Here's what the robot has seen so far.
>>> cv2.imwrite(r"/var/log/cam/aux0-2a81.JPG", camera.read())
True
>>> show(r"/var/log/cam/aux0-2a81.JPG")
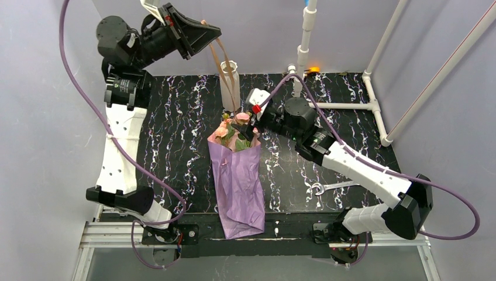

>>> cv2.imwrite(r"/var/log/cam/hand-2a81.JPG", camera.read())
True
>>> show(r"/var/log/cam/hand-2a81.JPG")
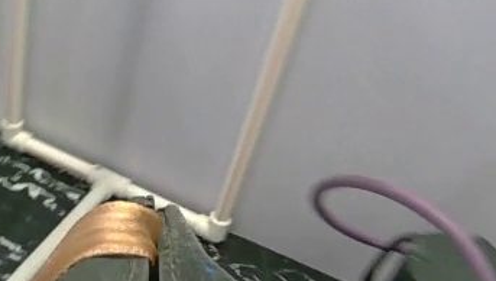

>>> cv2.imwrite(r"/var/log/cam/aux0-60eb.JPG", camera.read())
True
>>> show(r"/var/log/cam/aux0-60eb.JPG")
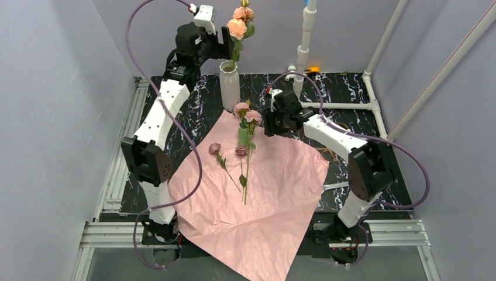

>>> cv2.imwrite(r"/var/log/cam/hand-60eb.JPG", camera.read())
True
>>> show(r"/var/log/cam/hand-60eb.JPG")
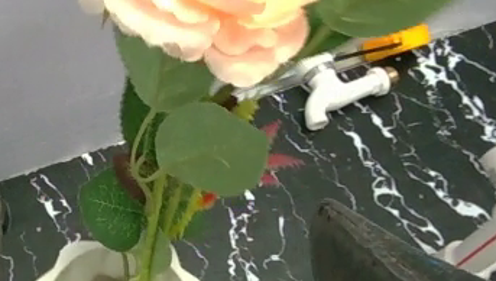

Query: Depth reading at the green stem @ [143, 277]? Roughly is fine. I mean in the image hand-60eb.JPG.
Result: ~25 centimeters.
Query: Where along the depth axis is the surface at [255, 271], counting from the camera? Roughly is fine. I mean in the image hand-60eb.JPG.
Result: ~52 centimeters.
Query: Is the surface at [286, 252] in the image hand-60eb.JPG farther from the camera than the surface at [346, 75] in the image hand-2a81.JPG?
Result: No.
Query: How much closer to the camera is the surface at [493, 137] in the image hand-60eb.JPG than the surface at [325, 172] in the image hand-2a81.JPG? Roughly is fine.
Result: 26 centimeters.
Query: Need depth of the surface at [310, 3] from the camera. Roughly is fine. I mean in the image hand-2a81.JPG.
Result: ~78 centimeters.
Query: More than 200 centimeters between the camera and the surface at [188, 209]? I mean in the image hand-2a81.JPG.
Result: No.
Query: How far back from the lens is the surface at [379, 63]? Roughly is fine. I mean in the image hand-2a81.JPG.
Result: ~80 centimeters.
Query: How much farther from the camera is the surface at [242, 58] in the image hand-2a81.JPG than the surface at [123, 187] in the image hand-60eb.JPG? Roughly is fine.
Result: 64 centimeters.
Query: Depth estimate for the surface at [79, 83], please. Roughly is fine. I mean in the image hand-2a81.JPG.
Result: ~95 centimeters.
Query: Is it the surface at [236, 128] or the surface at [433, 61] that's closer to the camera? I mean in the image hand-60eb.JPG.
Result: The surface at [236, 128].
